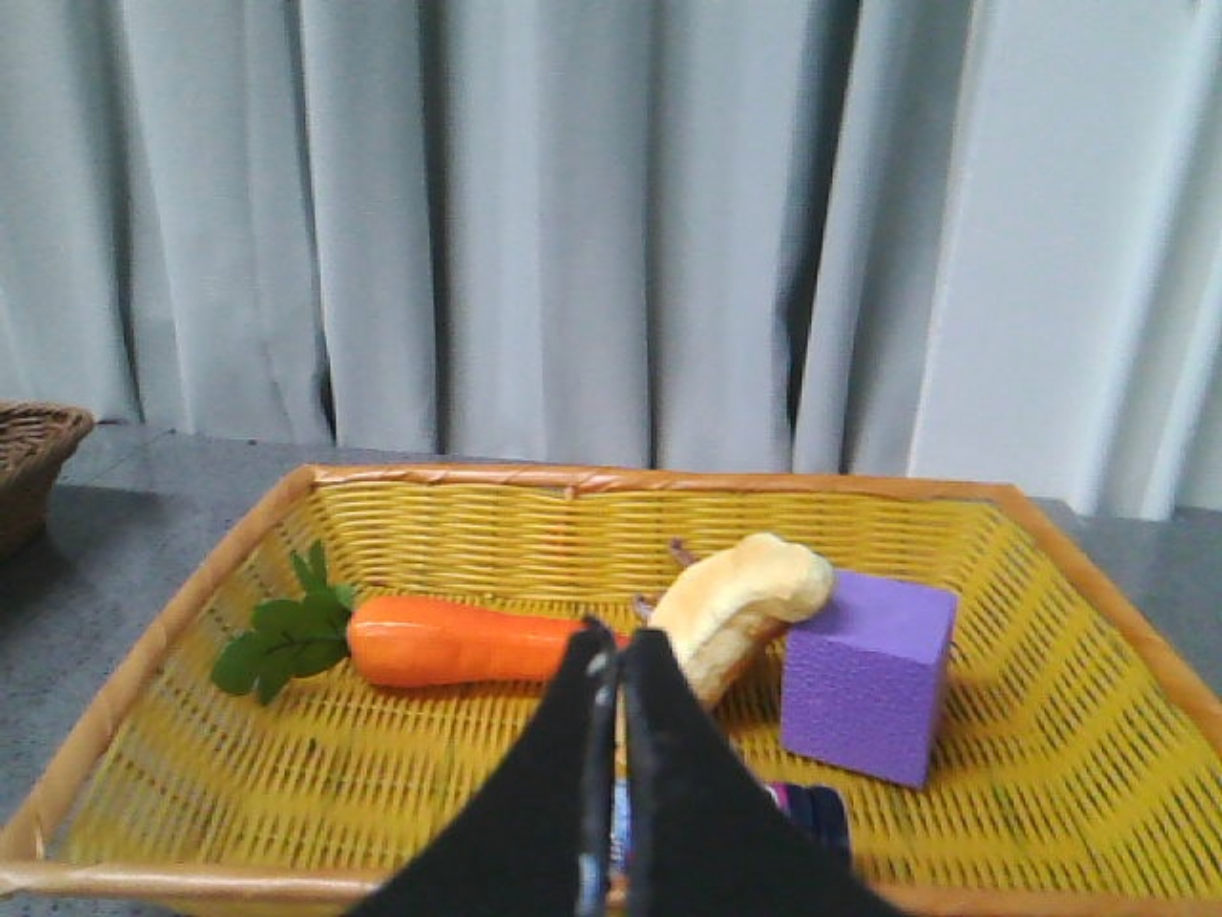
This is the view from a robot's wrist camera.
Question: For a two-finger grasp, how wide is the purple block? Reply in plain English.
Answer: That'd be about 6.1 cm.

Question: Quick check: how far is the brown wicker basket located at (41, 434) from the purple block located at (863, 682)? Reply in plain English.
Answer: 49.9 cm

